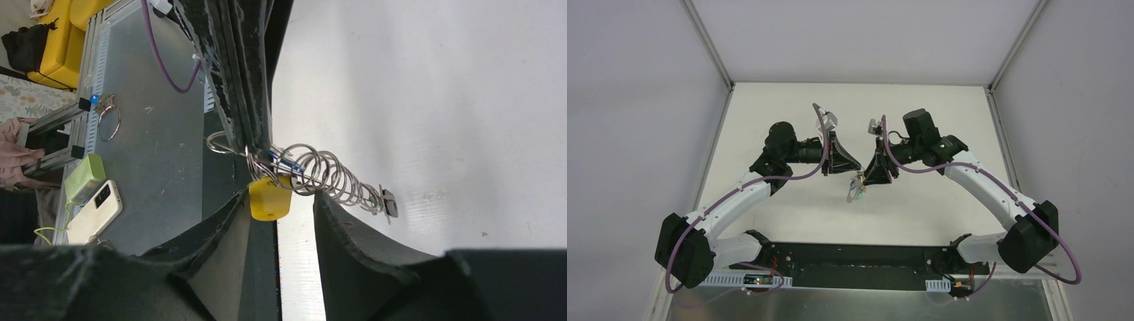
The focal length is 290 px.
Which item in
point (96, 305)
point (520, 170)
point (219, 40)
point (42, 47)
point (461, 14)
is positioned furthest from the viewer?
point (42, 47)

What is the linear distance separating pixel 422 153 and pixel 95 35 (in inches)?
35.05

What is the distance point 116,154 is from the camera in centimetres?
61.6

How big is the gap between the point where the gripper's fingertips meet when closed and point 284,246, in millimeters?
249

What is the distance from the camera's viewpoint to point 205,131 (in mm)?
500

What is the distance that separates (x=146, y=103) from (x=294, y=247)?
445 mm

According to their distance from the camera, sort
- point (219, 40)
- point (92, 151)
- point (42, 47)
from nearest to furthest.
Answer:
point (219, 40), point (92, 151), point (42, 47)

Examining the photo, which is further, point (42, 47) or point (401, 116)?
point (42, 47)

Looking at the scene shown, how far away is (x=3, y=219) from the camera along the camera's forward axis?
82.0 centimetres

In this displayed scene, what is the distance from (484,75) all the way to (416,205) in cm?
16.3

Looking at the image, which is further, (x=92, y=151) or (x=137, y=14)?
(x=137, y=14)

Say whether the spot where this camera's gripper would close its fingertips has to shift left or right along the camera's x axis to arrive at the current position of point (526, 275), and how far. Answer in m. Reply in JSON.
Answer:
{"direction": "right", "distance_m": 0.028}

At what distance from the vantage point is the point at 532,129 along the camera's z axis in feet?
0.929

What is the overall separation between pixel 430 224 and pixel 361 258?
0.283 metres

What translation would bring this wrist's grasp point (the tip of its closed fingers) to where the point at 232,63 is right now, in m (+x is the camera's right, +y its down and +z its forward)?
(-0.015, -0.049, -0.059)

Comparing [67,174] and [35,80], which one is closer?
[67,174]

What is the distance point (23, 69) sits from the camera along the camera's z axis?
6.531ft

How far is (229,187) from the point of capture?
44.6 cm

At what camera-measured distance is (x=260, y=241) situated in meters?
0.400

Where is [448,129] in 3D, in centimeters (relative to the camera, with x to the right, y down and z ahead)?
(18.4, -3.7, 31.9)

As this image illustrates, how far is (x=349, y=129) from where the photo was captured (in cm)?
37.4

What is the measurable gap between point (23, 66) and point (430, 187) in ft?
8.735

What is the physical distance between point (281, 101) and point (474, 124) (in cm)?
25.0

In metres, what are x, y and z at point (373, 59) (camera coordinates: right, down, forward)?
(0.119, -0.137, 0.381)

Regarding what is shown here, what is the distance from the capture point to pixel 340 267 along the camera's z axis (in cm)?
7.9

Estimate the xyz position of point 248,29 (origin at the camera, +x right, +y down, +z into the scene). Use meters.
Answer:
(-0.010, -0.039, 0.085)

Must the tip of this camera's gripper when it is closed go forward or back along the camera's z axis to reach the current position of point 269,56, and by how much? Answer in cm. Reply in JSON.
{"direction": "back", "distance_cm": 3.1}
